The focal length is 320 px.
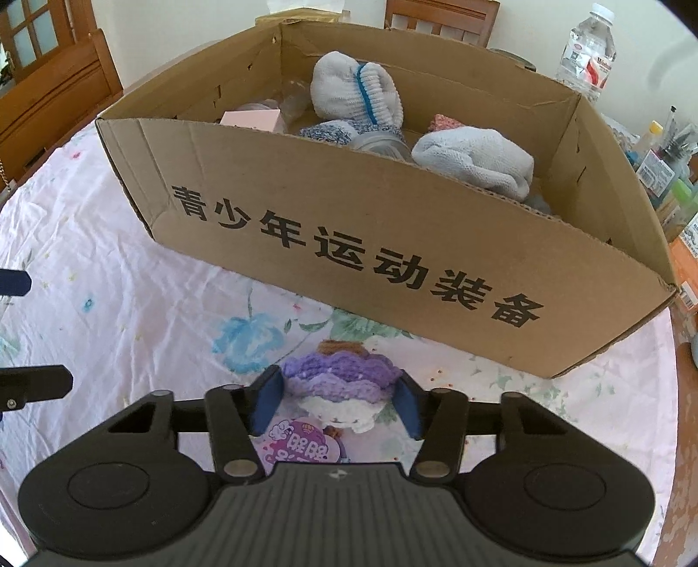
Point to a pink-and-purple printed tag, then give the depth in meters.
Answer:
(301, 445), 0.141 meters

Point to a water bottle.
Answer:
(589, 48)

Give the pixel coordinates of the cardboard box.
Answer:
[349,244]

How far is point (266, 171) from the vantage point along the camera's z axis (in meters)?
0.115

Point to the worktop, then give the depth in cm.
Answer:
[131,314], 17.8 cm

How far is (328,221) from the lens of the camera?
0.127 meters

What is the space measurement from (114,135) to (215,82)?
111mm

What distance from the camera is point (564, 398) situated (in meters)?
0.158

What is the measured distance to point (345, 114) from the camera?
0.251 meters

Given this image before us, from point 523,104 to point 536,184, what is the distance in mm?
81

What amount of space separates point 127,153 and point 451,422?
0.184m

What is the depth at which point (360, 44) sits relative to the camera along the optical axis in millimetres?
227

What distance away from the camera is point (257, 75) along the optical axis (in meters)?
0.238

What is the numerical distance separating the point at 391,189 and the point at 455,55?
0.711ft

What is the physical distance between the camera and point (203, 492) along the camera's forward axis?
0.047 meters

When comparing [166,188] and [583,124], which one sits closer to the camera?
[166,188]

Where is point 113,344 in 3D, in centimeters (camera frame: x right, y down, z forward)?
(-14.1, 2.9, 16.7)

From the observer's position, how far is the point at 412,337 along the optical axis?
0.582 feet

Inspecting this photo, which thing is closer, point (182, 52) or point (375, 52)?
point (375, 52)

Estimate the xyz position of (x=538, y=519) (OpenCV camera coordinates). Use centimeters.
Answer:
(3.3, 3.7, 3.7)

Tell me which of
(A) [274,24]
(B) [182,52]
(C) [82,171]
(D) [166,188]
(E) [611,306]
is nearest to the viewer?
(E) [611,306]

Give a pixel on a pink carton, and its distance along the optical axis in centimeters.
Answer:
(251, 119), 17.9 centimeters
